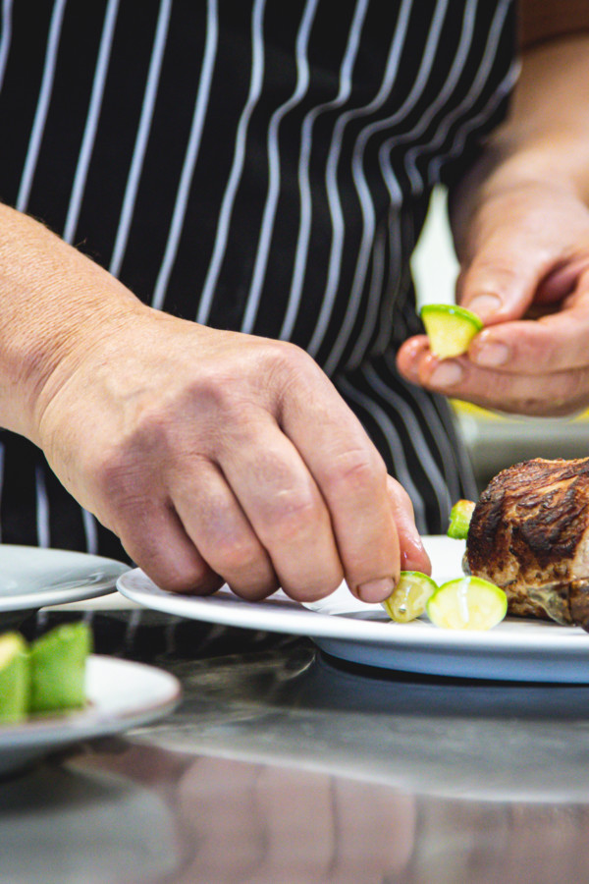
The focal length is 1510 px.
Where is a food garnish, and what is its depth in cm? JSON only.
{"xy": [467, 604], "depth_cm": 53.1}
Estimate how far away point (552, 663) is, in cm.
50.3
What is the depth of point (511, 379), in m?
0.772
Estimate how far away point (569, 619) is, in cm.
56.2
